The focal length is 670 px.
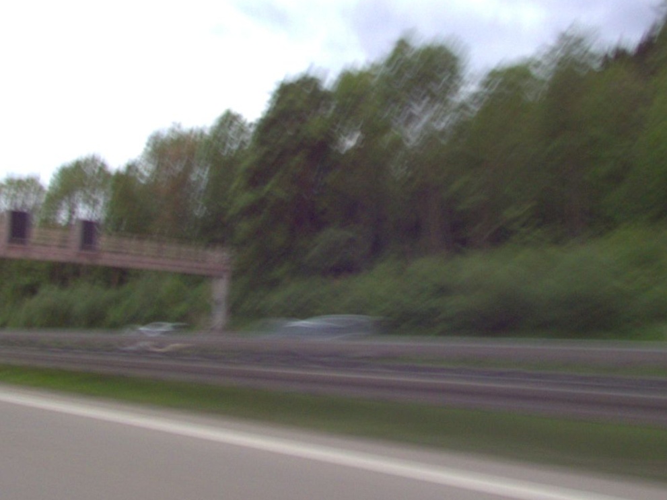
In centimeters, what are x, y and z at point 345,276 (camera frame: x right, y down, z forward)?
(93, 192, 4992)

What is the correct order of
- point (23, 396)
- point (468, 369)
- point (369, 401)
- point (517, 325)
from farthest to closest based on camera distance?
1. point (517, 325)
2. point (23, 396)
3. point (468, 369)
4. point (369, 401)

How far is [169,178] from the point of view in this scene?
219ft

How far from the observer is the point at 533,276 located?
34101mm

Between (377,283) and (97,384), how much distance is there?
29901 millimetres

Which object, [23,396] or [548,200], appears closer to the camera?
[23,396]

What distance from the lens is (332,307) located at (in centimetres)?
4422

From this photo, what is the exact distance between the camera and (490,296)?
35148mm

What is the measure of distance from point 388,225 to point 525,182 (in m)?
12.6

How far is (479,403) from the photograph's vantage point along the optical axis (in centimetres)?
735

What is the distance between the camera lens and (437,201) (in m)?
53.8

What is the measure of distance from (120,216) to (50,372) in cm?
5830

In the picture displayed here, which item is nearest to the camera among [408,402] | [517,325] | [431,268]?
[408,402]

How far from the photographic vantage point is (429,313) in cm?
3828

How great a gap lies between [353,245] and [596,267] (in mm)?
19468

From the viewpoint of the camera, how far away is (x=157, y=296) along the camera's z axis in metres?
57.3

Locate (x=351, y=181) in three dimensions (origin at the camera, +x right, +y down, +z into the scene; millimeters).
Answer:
(1614, -5744, 59238)

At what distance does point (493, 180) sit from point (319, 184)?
55.0 feet

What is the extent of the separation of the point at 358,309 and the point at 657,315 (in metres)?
17.6

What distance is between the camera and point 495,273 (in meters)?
35.2

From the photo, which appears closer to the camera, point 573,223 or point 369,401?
point 369,401

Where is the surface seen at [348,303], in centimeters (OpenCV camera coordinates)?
(95, 340, 4322)

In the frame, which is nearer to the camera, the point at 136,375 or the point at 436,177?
the point at 136,375
